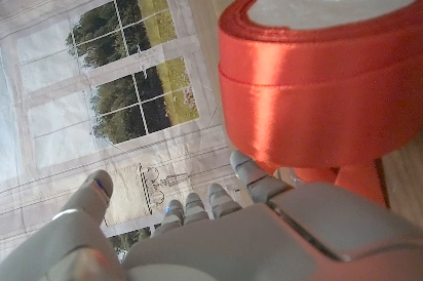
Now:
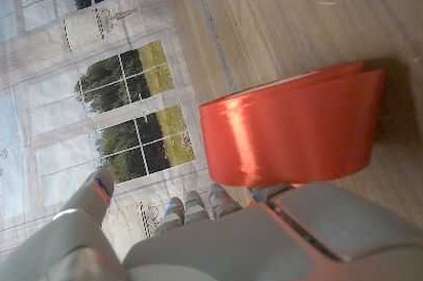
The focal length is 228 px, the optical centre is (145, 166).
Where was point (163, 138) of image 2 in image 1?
[164, 95]
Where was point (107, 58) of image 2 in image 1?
[101, 5]
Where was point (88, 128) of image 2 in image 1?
[83, 85]
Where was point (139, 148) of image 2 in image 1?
[137, 105]
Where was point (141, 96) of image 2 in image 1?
[139, 48]
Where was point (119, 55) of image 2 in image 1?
[115, 2]
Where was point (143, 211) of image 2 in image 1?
[142, 173]
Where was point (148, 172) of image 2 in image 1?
[147, 132]
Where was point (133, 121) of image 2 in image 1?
[132, 76]
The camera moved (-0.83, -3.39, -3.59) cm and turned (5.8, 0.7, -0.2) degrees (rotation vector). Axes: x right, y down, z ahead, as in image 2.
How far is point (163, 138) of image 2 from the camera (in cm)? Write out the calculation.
In image 1: (164, 95)
Lens distortion: small, but non-square pixels can throw off triangulation
Depth ≈ 59.1 cm
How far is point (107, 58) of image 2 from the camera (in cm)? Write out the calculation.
In image 1: (101, 5)
Lens distortion: small, but non-square pixels can throw off triangulation
Depth ≈ 66.5 cm
